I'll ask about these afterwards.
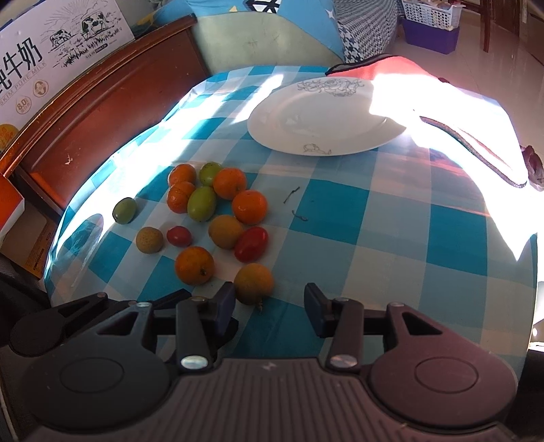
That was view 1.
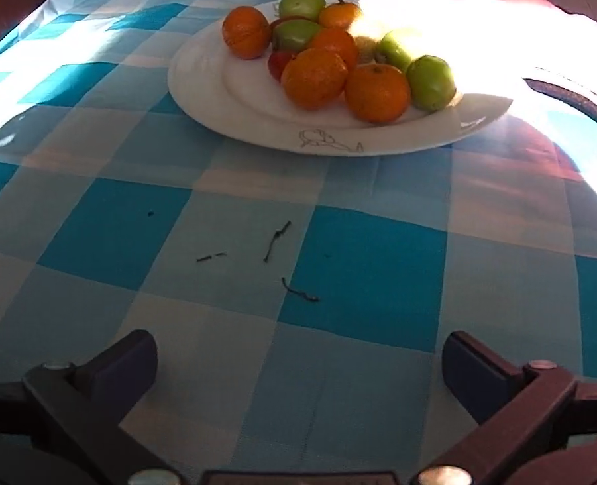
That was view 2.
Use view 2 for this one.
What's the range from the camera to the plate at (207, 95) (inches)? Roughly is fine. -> 10 inches
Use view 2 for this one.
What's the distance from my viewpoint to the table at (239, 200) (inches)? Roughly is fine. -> 8 inches
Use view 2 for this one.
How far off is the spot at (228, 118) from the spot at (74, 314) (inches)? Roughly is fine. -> 5 inches
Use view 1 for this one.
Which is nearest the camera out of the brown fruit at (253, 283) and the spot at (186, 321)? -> the spot at (186, 321)
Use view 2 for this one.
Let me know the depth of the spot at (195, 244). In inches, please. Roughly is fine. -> 8 inches
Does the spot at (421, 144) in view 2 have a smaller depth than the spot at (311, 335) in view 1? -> no
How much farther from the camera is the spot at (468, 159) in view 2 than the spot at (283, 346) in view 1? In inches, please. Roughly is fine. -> 3 inches
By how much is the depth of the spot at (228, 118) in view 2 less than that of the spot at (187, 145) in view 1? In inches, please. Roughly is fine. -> 4 inches
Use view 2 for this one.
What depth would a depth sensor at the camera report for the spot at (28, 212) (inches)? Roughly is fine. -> 9 inches
